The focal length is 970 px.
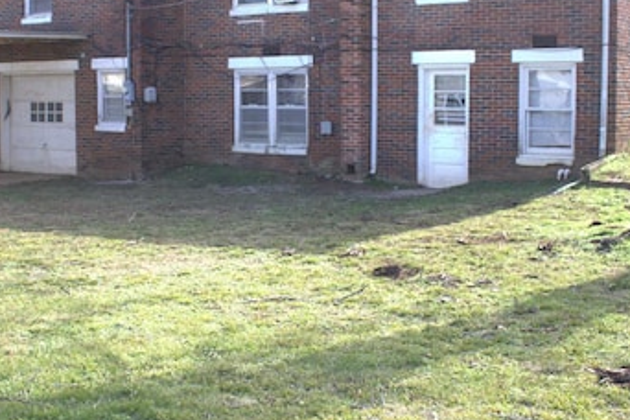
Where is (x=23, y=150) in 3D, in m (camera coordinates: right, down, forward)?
(-6.40, -1.31, 21.07)

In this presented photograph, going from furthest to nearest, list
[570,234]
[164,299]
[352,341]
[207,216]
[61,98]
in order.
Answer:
[61,98]
[207,216]
[570,234]
[164,299]
[352,341]

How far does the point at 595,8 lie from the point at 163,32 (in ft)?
27.1

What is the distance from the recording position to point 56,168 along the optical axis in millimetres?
20504

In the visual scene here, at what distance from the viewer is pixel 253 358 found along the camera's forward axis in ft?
20.1

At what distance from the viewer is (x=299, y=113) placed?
59.3 feet

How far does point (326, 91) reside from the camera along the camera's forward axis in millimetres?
17454

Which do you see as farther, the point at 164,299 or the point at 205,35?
the point at 205,35

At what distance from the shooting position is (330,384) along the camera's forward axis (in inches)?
222

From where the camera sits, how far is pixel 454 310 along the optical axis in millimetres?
7421

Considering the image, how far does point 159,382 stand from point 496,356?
2.09 metres

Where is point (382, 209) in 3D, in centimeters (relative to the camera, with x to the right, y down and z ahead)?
(93, -2, 1363)

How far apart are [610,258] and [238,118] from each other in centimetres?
1071

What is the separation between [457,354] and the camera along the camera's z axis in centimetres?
621

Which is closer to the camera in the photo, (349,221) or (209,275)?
(209,275)

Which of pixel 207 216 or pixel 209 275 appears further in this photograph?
pixel 207 216

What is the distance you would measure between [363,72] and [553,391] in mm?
11998

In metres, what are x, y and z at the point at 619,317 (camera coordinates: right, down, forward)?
(2.15, 0.76, 7.03)

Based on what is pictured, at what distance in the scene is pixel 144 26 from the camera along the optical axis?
1844 cm

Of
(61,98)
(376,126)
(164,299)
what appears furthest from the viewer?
(61,98)

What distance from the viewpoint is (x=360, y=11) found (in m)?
16.8

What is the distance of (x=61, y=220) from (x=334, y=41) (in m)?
6.43

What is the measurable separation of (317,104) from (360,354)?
11727mm
